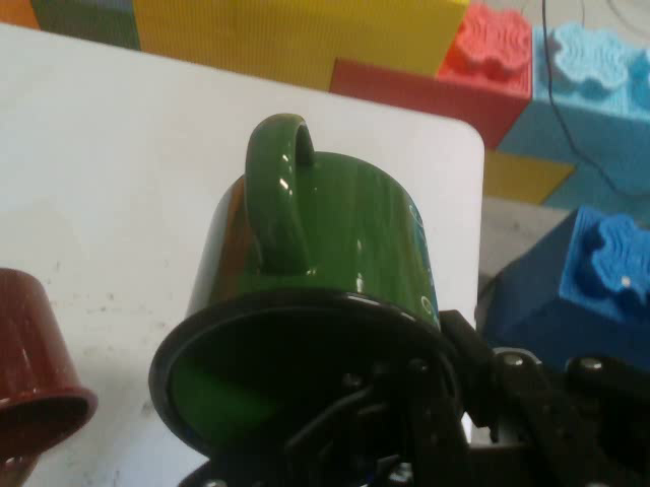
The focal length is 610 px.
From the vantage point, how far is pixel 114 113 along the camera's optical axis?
0.529 metres

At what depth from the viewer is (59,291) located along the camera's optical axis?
1.518 ft

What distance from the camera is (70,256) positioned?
47.5 centimetres

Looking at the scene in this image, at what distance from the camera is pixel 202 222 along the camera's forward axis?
50.0 cm

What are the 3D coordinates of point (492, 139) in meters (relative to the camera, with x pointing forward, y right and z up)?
(1.073, 0.289, 0.180)

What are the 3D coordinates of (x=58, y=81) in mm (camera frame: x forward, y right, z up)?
(534, -230, 139)

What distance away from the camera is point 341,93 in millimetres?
974

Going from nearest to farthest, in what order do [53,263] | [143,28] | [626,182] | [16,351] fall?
1. [16,351]
2. [53,263]
3. [143,28]
4. [626,182]

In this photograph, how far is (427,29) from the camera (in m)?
0.844

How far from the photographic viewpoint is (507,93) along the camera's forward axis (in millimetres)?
960

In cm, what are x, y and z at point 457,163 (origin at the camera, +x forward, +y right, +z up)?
(56.1, 12.0, 7.2)

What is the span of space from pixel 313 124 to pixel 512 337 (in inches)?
27.64

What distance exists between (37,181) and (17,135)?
0.154 ft

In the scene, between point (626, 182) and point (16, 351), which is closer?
point (16, 351)

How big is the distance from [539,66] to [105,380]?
32.82 inches

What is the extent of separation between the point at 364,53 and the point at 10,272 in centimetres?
65.0

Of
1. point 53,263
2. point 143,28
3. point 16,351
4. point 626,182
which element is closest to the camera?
point 16,351

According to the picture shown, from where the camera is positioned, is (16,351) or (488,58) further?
(488,58)

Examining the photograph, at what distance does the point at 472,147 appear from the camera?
0.571m

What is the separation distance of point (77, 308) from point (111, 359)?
0.047 m

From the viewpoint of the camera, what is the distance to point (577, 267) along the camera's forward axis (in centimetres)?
98.3

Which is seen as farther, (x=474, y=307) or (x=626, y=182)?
(x=626, y=182)

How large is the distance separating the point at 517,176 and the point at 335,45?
0.491m
